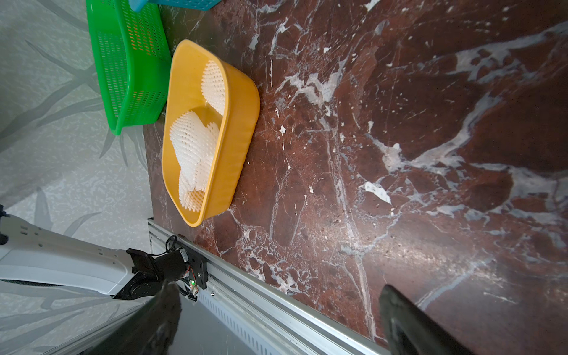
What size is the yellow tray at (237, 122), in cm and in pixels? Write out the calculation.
Physical size ≈ 21.4 cm
Edges: (199, 224), (218, 58)
Size in the image = sqrt((218 - 199)^2 + (224 - 58)^2) = 167 px
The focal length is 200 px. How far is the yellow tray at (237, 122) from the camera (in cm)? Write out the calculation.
Distance from the camera = focal length * physical size / size in the image = 200 * 21.4 / 167 = 25.6 cm
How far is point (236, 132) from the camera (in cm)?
25.9
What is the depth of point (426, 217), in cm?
16.9
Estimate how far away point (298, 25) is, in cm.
22.9
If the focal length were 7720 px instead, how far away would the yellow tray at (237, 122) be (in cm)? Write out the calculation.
Distance from the camera = focal length * physical size / size in the image = 7720 * 21.4 / 167 = 989.3 cm
